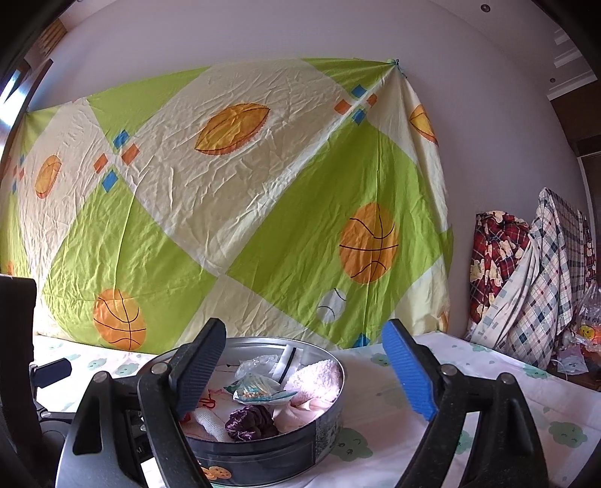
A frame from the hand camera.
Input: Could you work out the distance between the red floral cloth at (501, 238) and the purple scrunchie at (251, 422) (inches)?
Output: 27.2
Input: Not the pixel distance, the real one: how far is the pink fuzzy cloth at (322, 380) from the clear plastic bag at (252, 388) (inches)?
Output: 3.1
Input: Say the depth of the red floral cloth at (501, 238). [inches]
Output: 18.1
